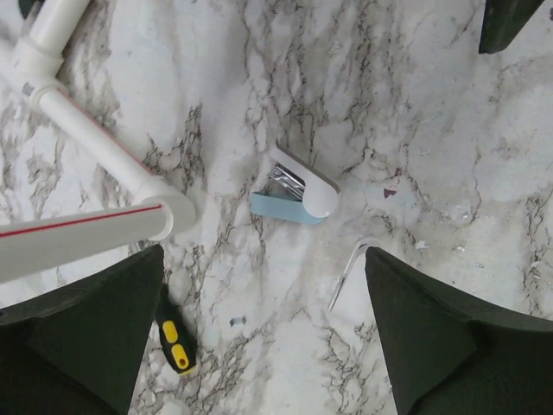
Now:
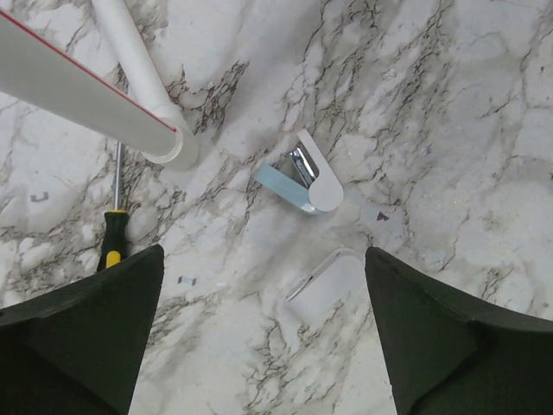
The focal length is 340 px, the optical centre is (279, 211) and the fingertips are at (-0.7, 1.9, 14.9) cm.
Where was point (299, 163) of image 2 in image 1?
[285, 180]
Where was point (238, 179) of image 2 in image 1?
[240, 214]
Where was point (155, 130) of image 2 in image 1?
[144, 219]
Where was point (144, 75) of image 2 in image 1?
[120, 163]
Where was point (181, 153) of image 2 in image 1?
[175, 221]
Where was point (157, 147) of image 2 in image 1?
[153, 228]
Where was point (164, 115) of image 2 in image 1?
[149, 193]
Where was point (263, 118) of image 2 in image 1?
[236, 149]
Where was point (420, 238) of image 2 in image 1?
[437, 197]
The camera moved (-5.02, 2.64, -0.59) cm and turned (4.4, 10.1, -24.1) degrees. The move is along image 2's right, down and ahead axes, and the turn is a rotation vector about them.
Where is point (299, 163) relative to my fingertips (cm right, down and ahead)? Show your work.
In image 1: (285, 180)
Lens distortion: small
With the camera's turn undone = (285, 180) rotated by (-4.4, -10.1, 24.1) degrees = (233, 198)
Parallax in x = 233 - 299 = -66 px
Pixels from centre = 233 - 279 = -46 px
Depth = (focal length * move right - pixels from centre * move ahead) / parallax = (340 * (-5.02) - (-46) * (-0.59)) / (-66) = (-1706.8 - 27.14) / (-66) = -1733.94 / (-66) = 26.3 cm
Right of the camera = (x - centre x) * depth / focal length = (299 - 279) * 26.3 / 340 = 1.5 cm
Down from the camera = (y - centre y) * depth / focal length = (163 - 211) * 26.3 / 340 = -3.7 cm
From the fingertips = (right, down, depth) - fingertips = (1.5, -3.7, 26.3) - (-0.7, 1.9, 14.9) = (2.2, -5.6, 11.4) cm
Between the fingers? no
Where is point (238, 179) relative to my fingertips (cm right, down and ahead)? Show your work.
In image 1: (240, 214)
Lens distortion: small
With the camera's turn undone = (240, 214) rotated by (-4.4, -10.1, 24.1) degrees = (176, 210)
Parallax in x = 176 - 238 = -62 px
Pixels from centre = 176 - 279 = -103 px
Depth = (focal length * move right - pixels from centre * move ahead) / parallax = (340 * (-5.02) - (-103) * (-0.59)) / (-62) = (-1706.8 - 60.77) / (-62) = -1767.57 / (-62) = 28.5 cm
Right of the camera = (x - centre x) * depth / focal length = (238 - 279) * 28.5 / 340 = -3.4 cm
Down from the camera = (y - centre y) * depth / focal length = (179 - 211) * 28.5 / 340 = -2.7 cm
From the fingertips = (right, down, depth) - fingertips = (-3.4, -2.7, 28.5) - (-0.7, 1.9, 14.9) = (-2.7, -4.6, 13.6) cm
Between the fingers? no
